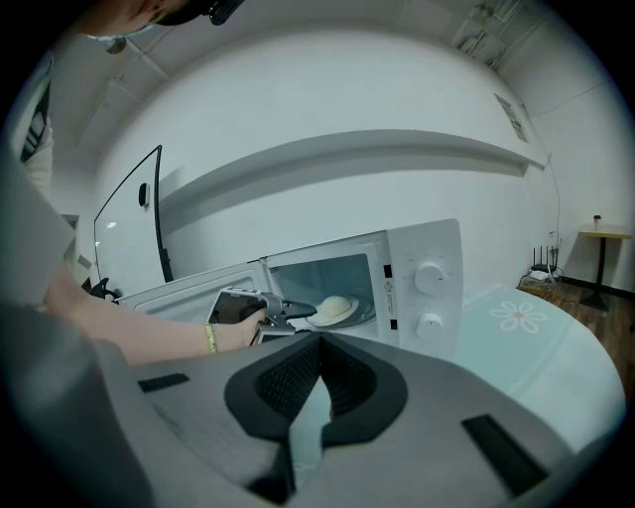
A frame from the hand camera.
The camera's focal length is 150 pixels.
> checking depth order, the spot at <326, 286> or the plate located at <325, 320> nearer the camera?
Going with the plate located at <325, 320>.
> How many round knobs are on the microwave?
two
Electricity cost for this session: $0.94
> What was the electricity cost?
$0.94
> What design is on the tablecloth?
a flower
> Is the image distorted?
Yes, it has strong fisheye distortion with dark, rounded corners.
